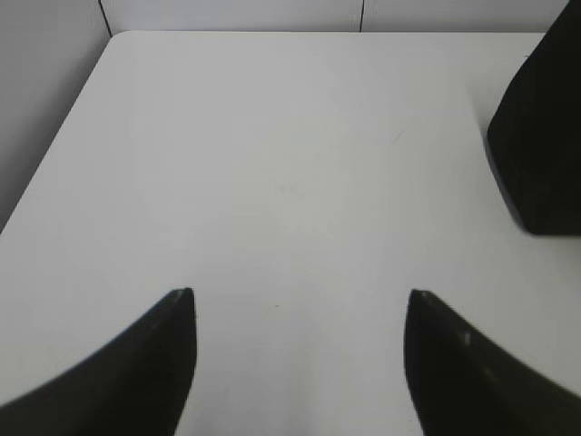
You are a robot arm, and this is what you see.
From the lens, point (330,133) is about 540 mm away.
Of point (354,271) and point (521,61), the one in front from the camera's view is point (354,271).
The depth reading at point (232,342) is 364 mm.
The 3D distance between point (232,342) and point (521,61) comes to 561 mm.
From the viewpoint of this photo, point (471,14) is 689 mm away.
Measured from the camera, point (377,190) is 476 mm away.
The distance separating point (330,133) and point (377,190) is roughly 106 mm.
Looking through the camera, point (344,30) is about 707 mm away.
